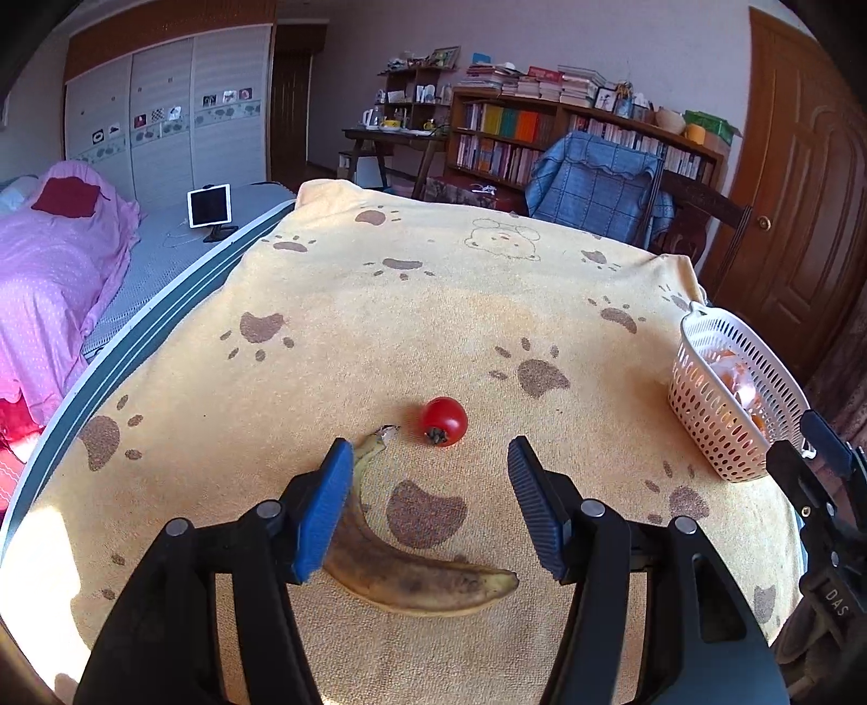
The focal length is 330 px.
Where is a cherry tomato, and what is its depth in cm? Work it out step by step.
Pixel: (444, 417)
Opposite edges: (429, 401), (458, 440)
Apparent size = √((458 - 429)² + (440 - 401)²) = 49 px
Real size ≈ 2.8 cm
Distance from the camera = focal length × real size / apparent size = 330 × 2.8 / 49 = 18.9 cm
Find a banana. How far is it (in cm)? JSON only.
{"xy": [407, 583], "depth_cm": 11.6}
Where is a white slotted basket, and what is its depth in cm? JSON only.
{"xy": [705, 407], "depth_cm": 18.1}
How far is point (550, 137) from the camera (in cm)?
133.5
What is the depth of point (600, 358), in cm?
27.1
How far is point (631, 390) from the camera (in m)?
0.25
